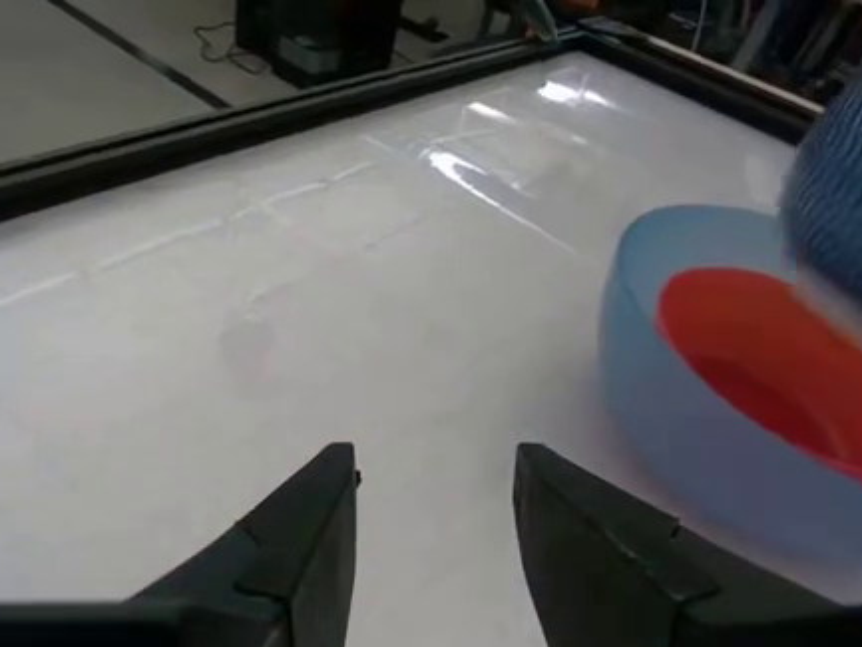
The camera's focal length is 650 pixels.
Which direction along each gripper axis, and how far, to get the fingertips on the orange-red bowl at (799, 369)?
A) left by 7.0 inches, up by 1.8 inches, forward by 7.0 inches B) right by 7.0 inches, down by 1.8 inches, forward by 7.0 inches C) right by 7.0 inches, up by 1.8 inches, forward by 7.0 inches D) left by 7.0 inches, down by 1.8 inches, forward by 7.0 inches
B) right by 7.0 inches, down by 1.8 inches, forward by 7.0 inches
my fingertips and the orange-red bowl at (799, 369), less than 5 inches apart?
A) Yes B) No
B) No
